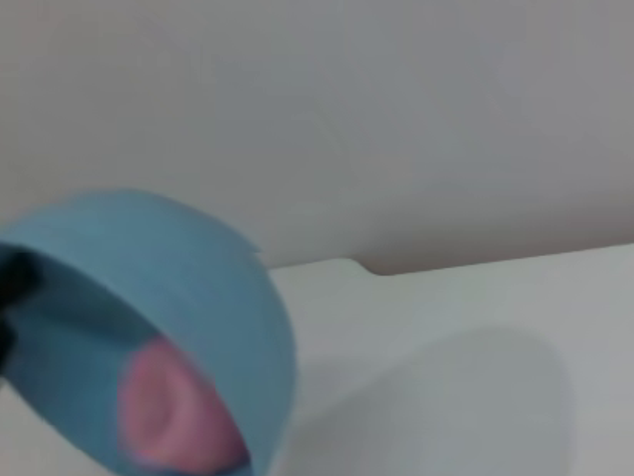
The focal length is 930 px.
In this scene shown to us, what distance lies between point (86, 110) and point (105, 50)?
0.06m

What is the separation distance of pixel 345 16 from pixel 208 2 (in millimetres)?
79

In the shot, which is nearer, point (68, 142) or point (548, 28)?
point (548, 28)

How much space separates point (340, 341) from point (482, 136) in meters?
0.16

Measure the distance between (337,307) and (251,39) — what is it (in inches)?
7.64

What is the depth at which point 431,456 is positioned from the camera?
1.570 feet

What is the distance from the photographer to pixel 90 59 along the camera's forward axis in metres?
0.58

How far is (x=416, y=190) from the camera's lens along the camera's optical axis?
1.865ft

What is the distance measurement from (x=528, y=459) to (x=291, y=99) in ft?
0.79

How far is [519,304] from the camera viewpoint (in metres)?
0.52

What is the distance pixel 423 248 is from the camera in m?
0.61

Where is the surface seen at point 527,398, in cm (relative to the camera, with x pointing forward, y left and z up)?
(46.7, -10.5, -8.0)

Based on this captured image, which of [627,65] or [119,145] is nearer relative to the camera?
[627,65]

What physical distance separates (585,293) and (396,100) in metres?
0.15

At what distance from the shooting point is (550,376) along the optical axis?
46.8 cm

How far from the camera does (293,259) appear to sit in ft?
2.19

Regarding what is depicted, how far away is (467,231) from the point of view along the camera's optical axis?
582 mm

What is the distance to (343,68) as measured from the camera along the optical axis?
1.685 feet

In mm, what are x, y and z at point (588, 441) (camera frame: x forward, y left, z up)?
(430, -125, -93)

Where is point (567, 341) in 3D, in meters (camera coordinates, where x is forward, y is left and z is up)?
(0.478, -0.128, -0.053)
